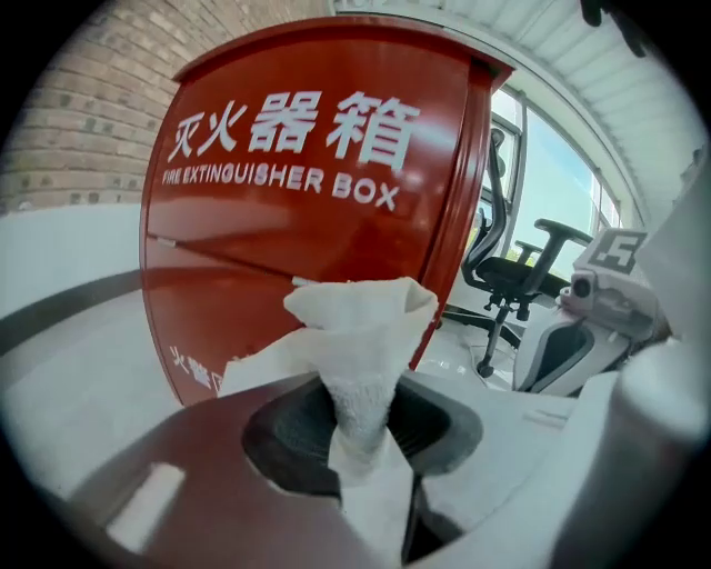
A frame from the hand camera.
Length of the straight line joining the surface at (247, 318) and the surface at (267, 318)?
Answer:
28 millimetres
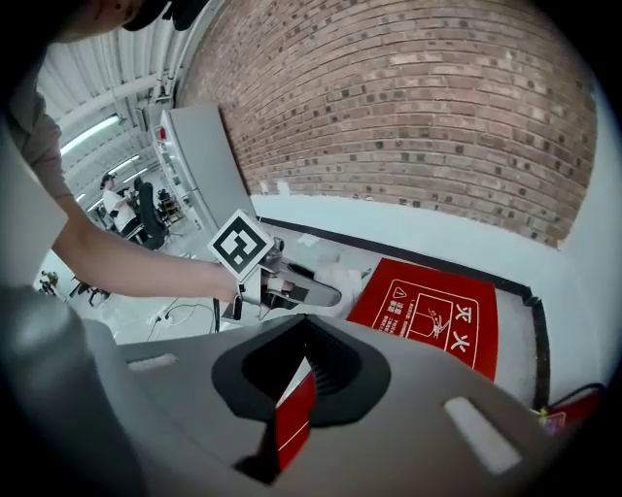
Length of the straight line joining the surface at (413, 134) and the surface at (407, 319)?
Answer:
779 millimetres
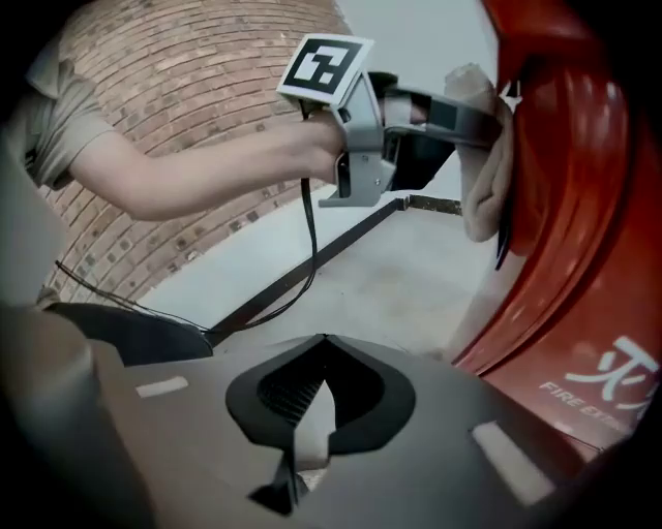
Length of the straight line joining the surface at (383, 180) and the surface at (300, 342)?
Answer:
142 millimetres
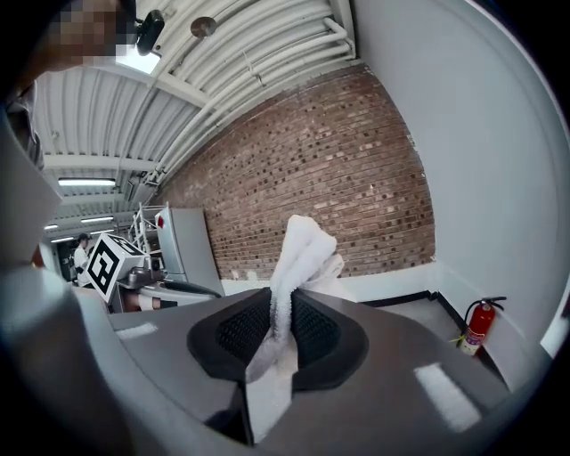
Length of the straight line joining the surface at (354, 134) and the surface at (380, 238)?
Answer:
959 millimetres
